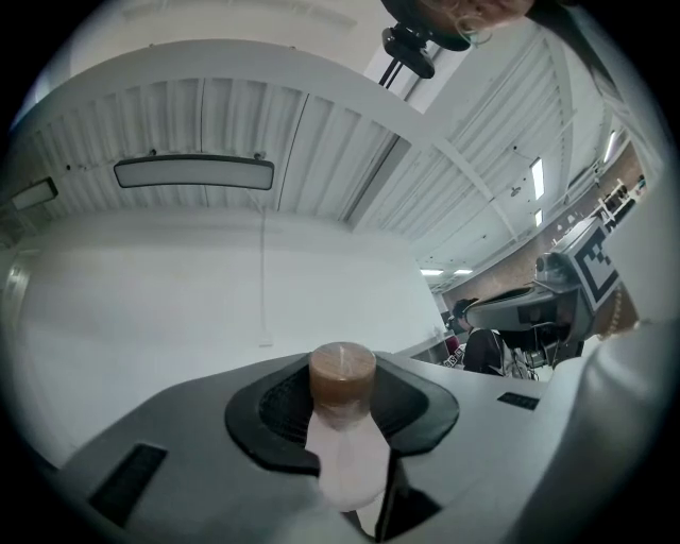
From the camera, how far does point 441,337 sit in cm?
156.6

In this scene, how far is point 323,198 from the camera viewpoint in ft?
5.449

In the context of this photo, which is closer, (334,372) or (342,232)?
(334,372)

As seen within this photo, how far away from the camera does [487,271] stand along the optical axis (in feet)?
17.621

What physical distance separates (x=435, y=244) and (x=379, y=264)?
86.09 inches

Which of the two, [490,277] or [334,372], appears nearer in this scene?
[334,372]

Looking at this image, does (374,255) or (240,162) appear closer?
(240,162)

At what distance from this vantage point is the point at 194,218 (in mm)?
1154

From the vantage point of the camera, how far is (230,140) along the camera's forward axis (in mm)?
891

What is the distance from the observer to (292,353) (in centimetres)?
100.1

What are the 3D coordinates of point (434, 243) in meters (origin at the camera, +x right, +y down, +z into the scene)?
(2.034, -0.617, 3.193)

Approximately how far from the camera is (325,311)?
1274mm

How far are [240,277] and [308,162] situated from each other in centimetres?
115.1

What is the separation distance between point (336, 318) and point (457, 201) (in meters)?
2.579

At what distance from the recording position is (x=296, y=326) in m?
1.113

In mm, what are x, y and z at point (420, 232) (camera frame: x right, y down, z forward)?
(1435, -723, 2688)

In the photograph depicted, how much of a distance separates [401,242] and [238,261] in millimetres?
2207
